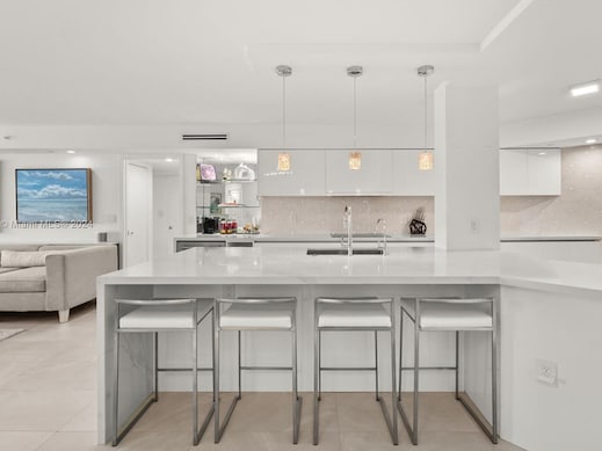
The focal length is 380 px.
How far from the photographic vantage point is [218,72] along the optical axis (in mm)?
3449

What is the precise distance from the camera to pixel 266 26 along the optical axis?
259 cm

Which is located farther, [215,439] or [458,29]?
[458,29]

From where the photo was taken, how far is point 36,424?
2.25m

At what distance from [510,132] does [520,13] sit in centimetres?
316

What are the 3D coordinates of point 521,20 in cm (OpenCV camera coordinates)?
(132, -123, 222)

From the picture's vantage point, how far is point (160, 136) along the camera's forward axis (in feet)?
18.0

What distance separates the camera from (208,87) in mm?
3861

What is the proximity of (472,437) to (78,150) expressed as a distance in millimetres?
5846

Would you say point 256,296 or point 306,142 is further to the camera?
point 306,142

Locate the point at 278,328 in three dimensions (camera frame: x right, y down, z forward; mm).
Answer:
(-113, 538, 1988)

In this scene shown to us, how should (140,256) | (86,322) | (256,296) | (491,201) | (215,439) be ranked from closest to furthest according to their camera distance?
(215,439), (256,296), (491,201), (86,322), (140,256)

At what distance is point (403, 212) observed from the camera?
5554mm

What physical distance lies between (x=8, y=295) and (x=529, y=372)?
5111 mm

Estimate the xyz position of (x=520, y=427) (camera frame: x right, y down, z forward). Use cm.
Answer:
(114, 105, 193)

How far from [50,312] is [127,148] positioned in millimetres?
2362

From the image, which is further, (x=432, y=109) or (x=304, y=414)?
(x=432, y=109)

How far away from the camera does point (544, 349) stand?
72.3 inches

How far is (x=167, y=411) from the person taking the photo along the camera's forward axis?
2.38m

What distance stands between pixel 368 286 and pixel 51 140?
5278mm

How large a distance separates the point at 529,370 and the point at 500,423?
14.5 inches

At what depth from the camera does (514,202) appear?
534cm

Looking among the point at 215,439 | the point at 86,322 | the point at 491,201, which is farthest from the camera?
the point at 86,322
